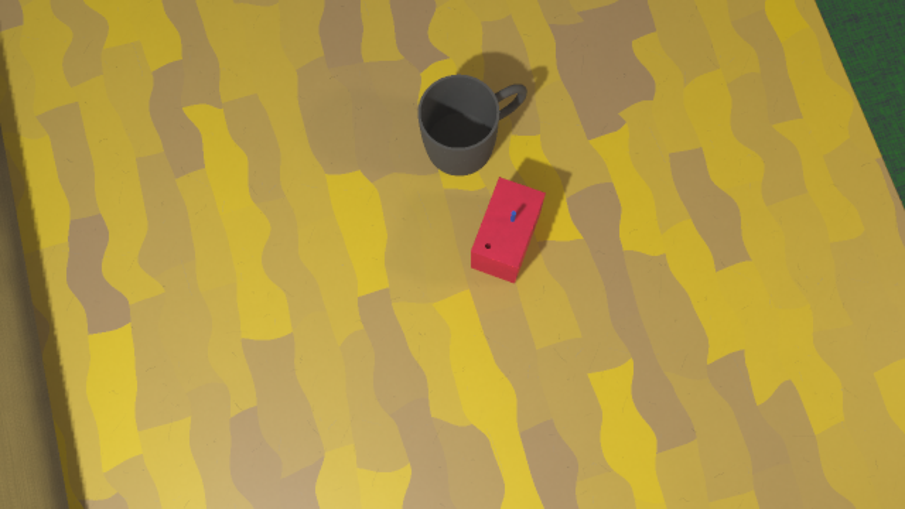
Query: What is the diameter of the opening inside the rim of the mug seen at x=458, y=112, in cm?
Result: 7.8
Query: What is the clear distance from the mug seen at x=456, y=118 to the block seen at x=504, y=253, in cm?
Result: 3.4
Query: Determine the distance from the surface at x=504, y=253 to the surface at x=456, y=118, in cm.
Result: 19.4
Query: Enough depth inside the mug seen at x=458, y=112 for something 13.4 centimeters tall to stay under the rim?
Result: no
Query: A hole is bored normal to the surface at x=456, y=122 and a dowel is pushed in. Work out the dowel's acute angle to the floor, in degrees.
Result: 89
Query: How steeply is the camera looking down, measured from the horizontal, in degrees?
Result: 76
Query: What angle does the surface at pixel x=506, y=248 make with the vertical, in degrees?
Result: 90
